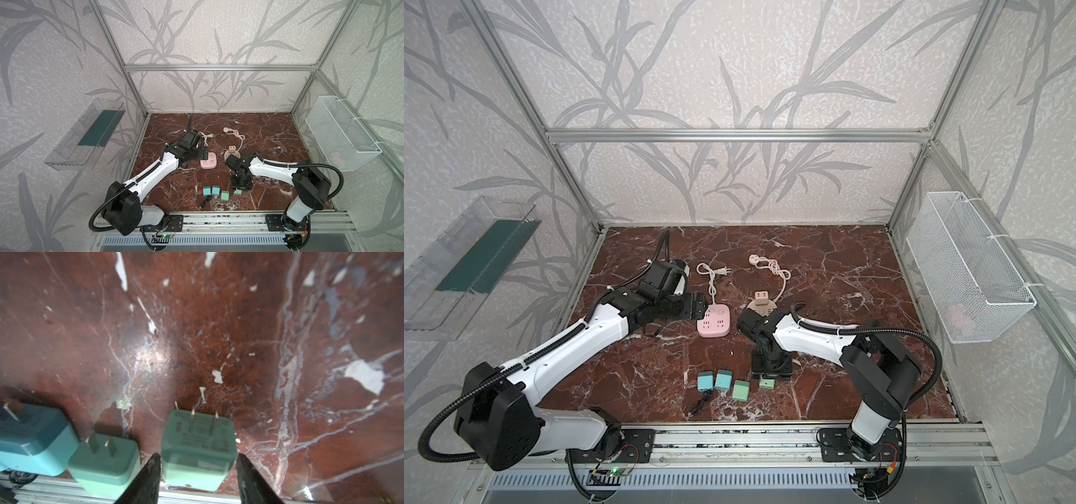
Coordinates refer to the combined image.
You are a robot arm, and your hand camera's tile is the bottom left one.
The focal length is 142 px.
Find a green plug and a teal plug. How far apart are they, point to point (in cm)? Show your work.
Green plug: at (198, 443), depth ≈ 7.4 cm
Teal plug: at (32, 437), depth ≈ 8.7 cm
Difference across the image ≈ 10.1 cm
Depth difference = 8.7 − 7.4 = 1.3 cm
Total distance = √(difference across the image² + depth difference²) = √(10.1² + 1.3²) = 10.2 cm
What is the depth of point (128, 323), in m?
0.067
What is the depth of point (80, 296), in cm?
6.2
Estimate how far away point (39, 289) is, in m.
0.062
